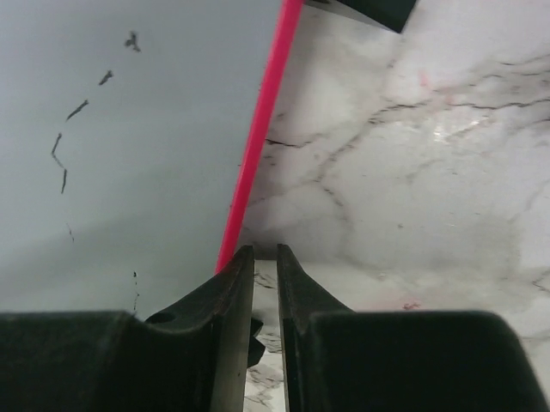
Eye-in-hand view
The spot at pixel column 229, row 303 appears at a camera distance of 8.8 cm.
Taking depth into account, the spot at pixel column 137, row 221 and the spot at pixel column 441, row 183 are 13.0 cm apart.
The camera sees the spot at pixel column 419, row 283 at a depth of 14.8 cm.
